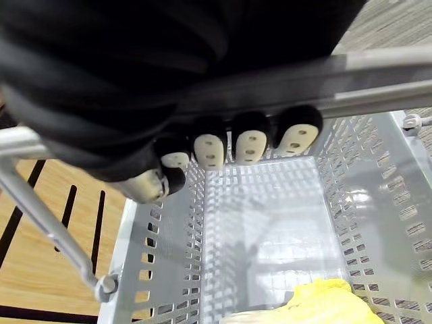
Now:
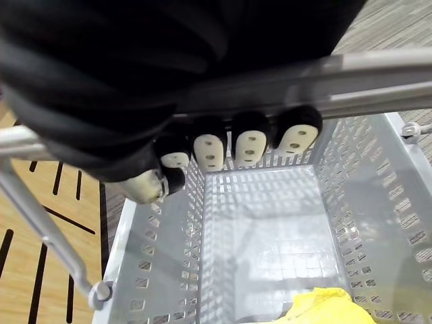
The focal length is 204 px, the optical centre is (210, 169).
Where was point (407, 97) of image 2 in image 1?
on the gripper
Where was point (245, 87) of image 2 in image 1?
on the gripper
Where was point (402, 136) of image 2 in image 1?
moved
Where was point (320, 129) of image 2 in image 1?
on the gripper
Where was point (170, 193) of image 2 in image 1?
on the gripper
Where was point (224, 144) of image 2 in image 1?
on the gripper
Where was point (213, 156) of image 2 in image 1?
on the gripper
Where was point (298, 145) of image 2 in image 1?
on the gripper
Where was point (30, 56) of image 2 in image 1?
on the gripper
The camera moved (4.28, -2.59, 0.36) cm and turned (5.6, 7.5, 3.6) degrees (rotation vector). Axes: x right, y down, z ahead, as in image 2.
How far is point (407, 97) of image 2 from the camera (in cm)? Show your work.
Same point in image 1: it moves with the camera, so can't triangulate
Depth ≈ 7.5 cm
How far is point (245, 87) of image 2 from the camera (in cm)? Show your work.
Same point in image 1: it moves with the camera, so can't triangulate
Depth ≈ 7.0 cm
